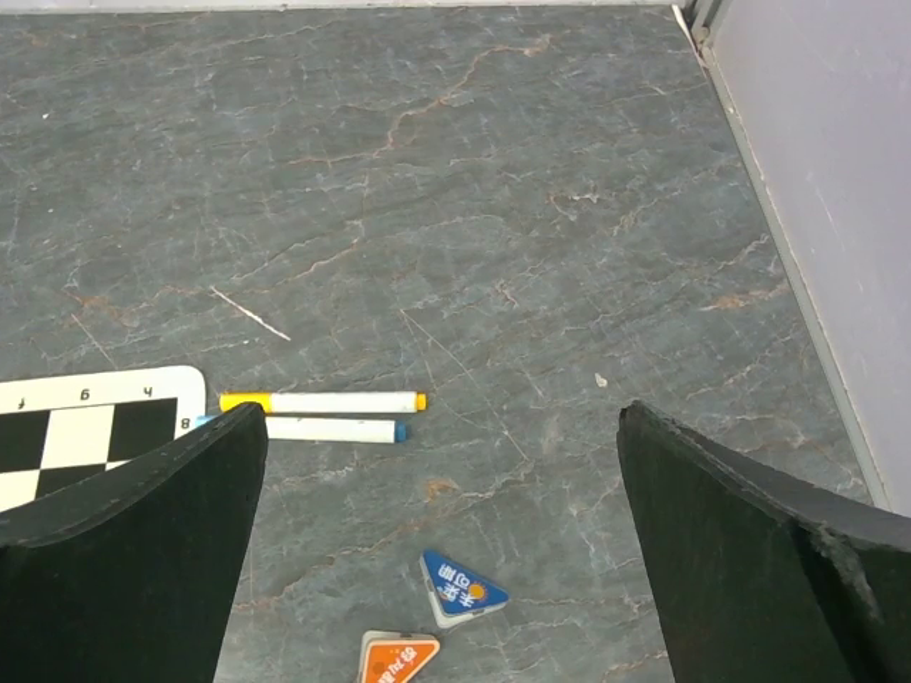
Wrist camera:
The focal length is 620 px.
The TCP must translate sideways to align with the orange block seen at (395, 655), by 1.0 in left.
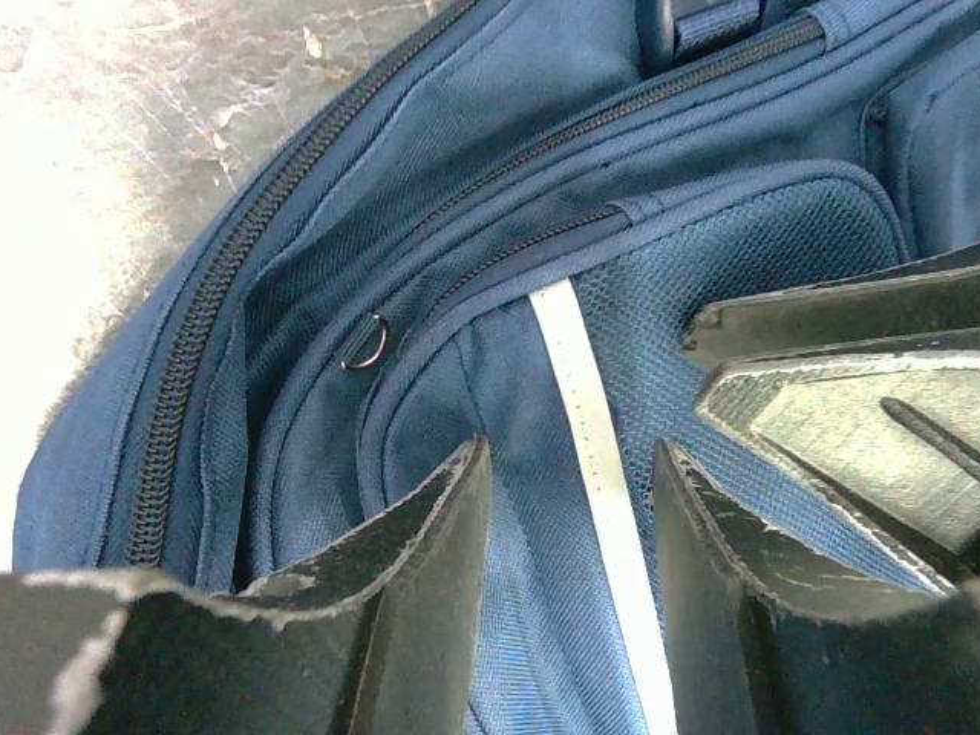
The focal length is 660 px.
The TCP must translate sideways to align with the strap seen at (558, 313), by 0.1 in left.
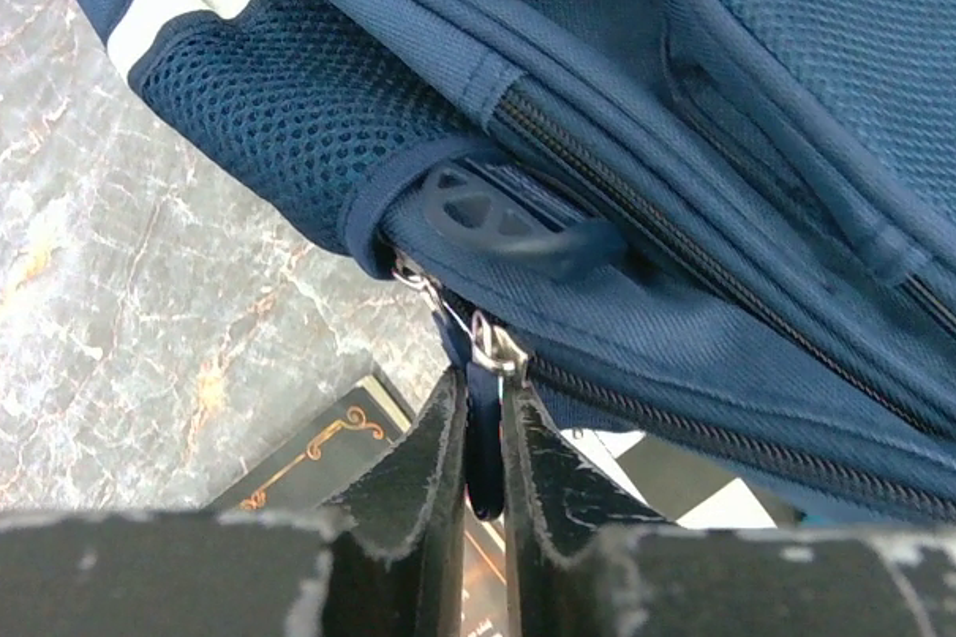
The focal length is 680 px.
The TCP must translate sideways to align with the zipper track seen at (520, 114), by 0.3 in right.
